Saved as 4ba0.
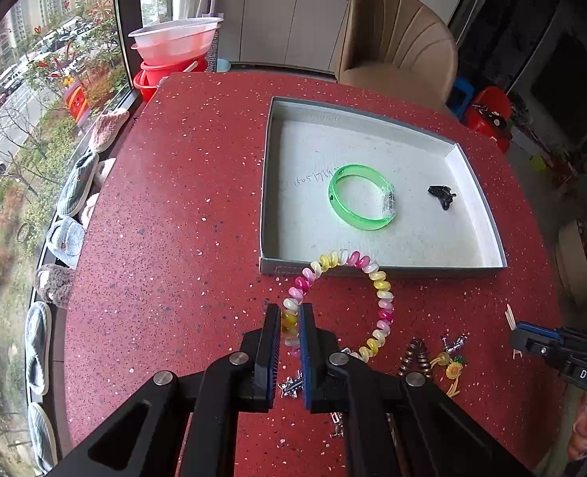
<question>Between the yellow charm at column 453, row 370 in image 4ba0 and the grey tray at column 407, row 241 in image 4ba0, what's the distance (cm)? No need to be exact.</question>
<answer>14</answer>
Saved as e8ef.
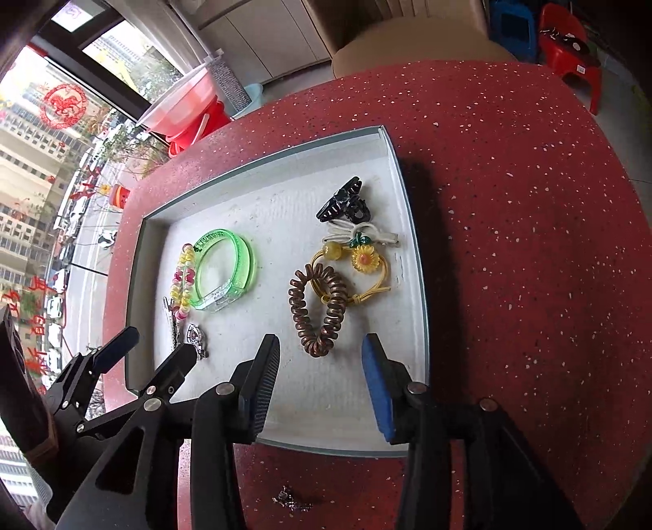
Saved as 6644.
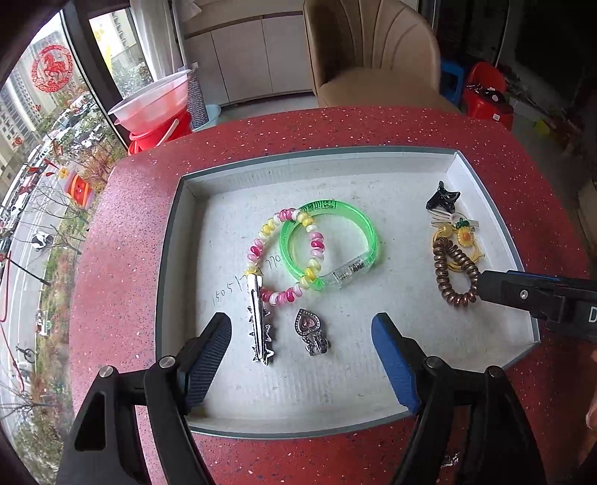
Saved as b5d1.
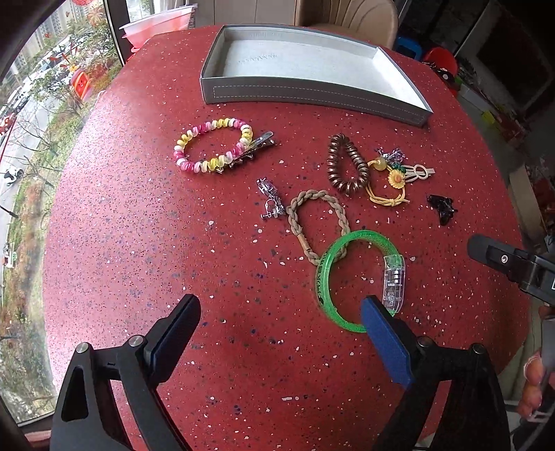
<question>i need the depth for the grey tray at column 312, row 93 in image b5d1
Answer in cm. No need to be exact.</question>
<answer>19</answer>
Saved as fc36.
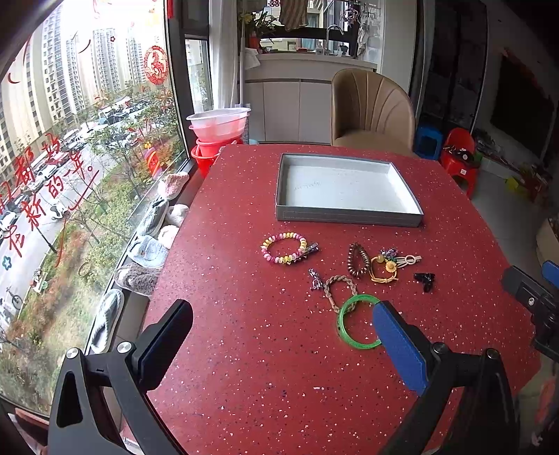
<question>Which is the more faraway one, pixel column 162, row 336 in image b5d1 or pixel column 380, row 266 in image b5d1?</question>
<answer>pixel column 380, row 266 in image b5d1</answer>
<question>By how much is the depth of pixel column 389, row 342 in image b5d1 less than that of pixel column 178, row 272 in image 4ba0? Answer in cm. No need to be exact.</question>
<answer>11</answer>
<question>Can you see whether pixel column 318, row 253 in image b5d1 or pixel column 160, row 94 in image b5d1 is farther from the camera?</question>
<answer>pixel column 160, row 94 in image b5d1</answer>
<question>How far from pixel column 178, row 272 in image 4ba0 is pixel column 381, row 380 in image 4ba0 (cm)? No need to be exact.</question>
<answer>17</answer>
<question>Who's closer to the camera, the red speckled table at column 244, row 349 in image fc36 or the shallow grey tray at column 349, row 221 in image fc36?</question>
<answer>red speckled table</answer>
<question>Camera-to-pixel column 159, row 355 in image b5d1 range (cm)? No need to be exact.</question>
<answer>6</answer>
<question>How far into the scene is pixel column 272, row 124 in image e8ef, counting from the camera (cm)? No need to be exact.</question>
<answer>25</answer>
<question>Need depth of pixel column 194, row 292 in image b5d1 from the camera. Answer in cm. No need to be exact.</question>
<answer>14</answer>
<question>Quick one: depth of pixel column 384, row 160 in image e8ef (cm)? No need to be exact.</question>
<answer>18</answer>
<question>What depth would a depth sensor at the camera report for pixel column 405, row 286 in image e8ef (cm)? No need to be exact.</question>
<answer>15</answer>
